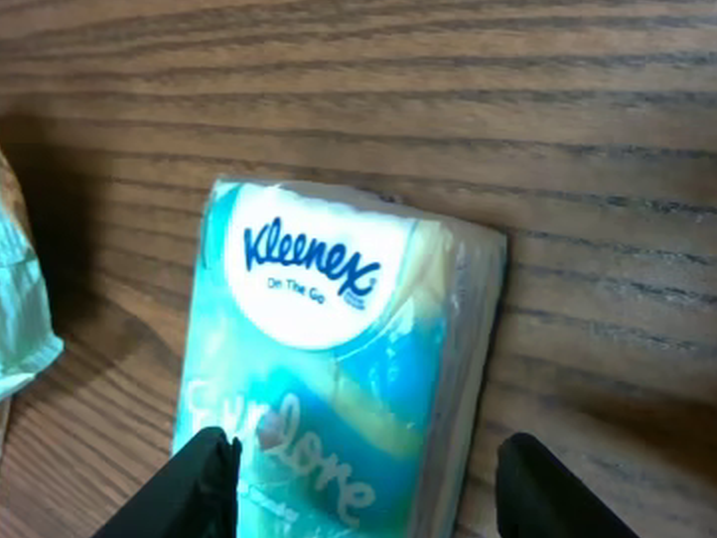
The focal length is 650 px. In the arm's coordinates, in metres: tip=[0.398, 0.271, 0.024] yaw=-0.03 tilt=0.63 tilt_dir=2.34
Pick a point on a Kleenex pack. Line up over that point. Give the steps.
Kleenex pack: pixel (334, 350)
Going straight down, the gripper lands at: (402, 451)
Offset right in the image ≈ -0.010 m
Offset up in the image ≈ 0.016 m
Image right, in the arm's axes = (cos(yaw), sin(yaw)) = (cos(-0.03), sin(-0.03)) = (1.000, -0.030)
Image up, in the arm's axes = (-sin(yaw), cos(yaw)) = (0.030, 1.000)
Move = offset right × image right + offset up × image up = -0.010 × (1.000, -0.030) + 0.016 × (0.030, 1.000) = (-0.010, 0.016) m
Goal = tip + move = (0.398, 0.271) + (-0.010, 0.016) = (0.388, 0.287) m
Length of the move = √((-0.010)² + 0.016²) = 0.019 m
Already lined up (within 0.02 m)? 0.019 < 0.02, so yes
